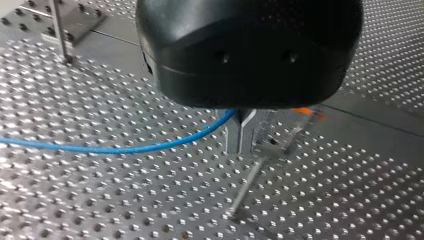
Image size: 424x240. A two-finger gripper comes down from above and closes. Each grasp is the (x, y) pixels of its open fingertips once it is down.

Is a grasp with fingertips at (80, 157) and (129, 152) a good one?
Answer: No

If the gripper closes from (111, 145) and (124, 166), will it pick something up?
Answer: No

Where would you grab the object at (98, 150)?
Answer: [[117, 165], [133, 145]]

